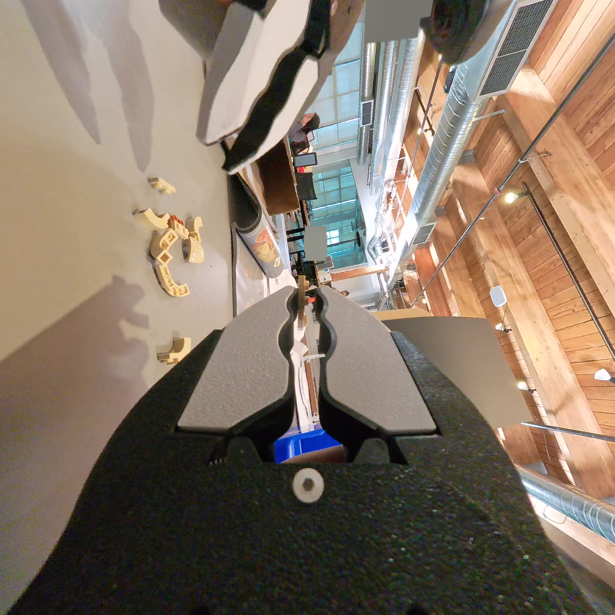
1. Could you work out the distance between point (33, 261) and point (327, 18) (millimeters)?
Looks like 193 mm.
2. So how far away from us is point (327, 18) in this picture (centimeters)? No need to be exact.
Looks like 15 cm.
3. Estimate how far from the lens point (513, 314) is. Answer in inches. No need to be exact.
That's 124 in.
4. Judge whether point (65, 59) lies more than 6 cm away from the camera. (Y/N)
Y
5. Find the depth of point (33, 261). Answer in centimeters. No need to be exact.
I'd say 10 cm.
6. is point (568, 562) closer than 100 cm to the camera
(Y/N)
N
